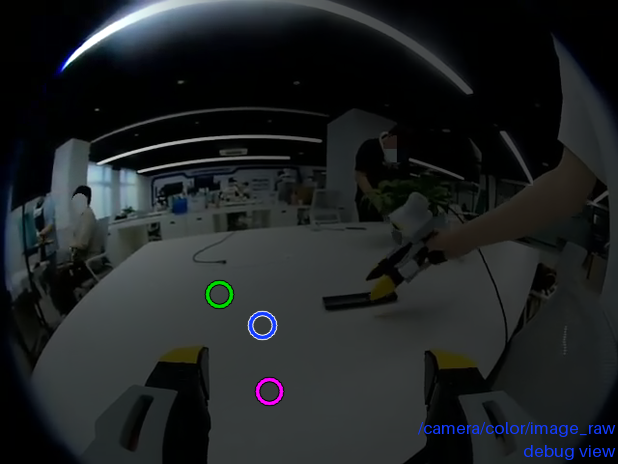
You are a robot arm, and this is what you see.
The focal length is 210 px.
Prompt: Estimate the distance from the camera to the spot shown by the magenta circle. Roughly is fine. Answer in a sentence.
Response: I'd estimate 189 mm.

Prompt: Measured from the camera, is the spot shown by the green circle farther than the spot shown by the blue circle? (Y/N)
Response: Y

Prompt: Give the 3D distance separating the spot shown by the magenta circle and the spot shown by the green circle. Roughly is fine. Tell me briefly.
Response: Roughly 276 mm in a straight line.

